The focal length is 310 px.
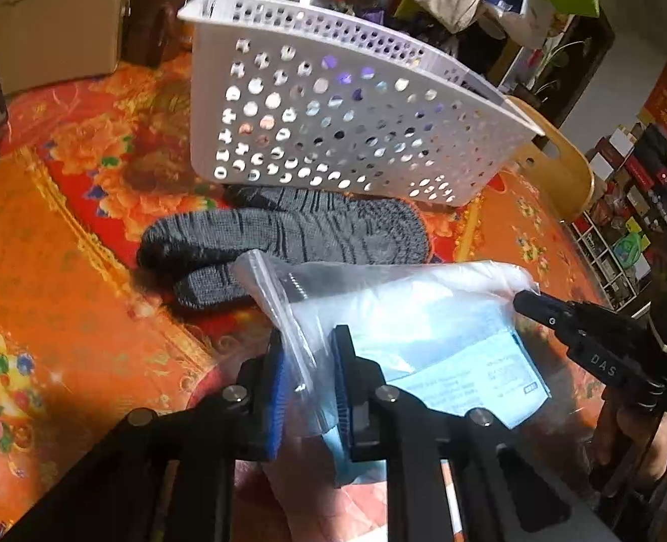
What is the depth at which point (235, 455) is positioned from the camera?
6.2 cm

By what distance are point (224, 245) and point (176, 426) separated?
0.09 meters

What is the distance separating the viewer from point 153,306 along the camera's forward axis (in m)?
0.15

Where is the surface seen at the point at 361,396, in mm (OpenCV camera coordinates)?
(8, 35, 82)

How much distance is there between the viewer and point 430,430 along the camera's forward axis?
0.215 ft

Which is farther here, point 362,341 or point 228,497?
point 362,341

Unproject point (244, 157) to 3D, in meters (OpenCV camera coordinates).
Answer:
(-0.056, -0.072, 0.182)

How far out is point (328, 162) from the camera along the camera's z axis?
201 mm

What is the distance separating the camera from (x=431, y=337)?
0.521 feet

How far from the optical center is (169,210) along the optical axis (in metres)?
0.19

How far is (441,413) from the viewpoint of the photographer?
0.252 ft

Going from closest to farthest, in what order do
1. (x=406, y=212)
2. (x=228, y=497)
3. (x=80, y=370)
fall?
(x=228, y=497) < (x=80, y=370) < (x=406, y=212)

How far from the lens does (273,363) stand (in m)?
0.09

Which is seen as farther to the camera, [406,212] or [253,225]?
[406,212]

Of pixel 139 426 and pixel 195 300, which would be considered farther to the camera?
pixel 195 300

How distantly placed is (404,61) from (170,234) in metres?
0.35

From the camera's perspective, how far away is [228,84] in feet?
0.44

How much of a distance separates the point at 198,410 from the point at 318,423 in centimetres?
5.8

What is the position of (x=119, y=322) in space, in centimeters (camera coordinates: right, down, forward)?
(-11.5, 3.0, 13.8)

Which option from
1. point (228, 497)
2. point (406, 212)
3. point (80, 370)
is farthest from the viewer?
point (406, 212)

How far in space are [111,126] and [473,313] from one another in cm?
34.2

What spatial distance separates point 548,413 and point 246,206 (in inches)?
11.99

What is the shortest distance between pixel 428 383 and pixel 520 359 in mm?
76
